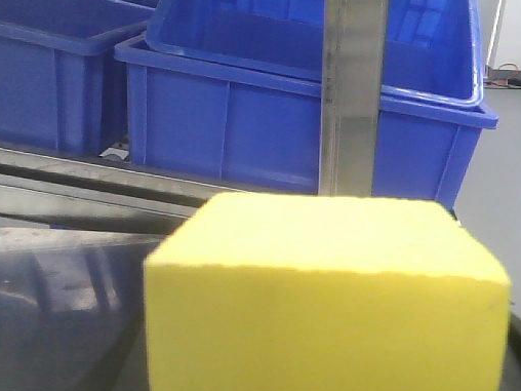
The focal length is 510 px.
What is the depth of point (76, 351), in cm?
43.6
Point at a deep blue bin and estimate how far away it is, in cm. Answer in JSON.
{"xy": [251, 22], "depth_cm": 89.9}
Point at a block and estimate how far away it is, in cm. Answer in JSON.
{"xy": [326, 331], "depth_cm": 7.5}
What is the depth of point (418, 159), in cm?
65.8
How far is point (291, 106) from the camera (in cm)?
63.8
